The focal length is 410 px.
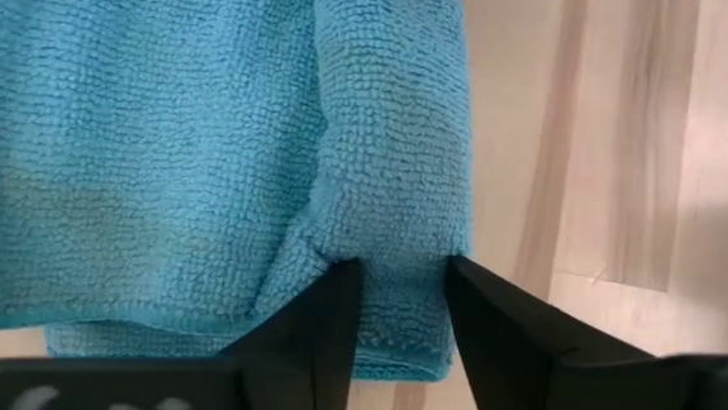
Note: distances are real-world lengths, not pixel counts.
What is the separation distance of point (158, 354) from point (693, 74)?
192 mm

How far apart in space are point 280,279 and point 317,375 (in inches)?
2.04

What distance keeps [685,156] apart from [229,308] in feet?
0.504

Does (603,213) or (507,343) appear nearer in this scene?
(507,343)

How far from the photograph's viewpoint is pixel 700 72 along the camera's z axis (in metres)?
0.140

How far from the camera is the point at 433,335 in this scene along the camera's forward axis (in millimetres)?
110

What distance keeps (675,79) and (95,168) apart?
0.604 ft

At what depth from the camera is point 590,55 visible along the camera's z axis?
13.3 centimetres

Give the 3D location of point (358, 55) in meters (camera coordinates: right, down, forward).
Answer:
(-0.001, -0.041, 0.111)

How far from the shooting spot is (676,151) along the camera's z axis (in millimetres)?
137

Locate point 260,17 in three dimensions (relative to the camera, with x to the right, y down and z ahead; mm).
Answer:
(-31, -57, 123)

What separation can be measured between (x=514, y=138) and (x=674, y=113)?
6.0cm

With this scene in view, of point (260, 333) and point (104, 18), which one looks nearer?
point (260, 333)

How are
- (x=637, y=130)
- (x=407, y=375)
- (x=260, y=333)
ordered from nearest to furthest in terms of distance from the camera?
(x=260, y=333) → (x=407, y=375) → (x=637, y=130)

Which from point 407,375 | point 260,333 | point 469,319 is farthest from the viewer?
point 407,375

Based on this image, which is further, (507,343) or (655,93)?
(655,93)

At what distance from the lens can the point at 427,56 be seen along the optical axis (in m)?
0.116

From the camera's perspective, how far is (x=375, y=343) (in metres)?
0.106

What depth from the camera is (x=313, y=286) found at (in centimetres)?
8.6

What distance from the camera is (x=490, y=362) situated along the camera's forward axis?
0.255 feet

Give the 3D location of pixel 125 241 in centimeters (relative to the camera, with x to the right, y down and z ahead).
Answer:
(-6.5, 1.0, 11.1)

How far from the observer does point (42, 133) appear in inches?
4.17

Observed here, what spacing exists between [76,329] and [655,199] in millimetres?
180
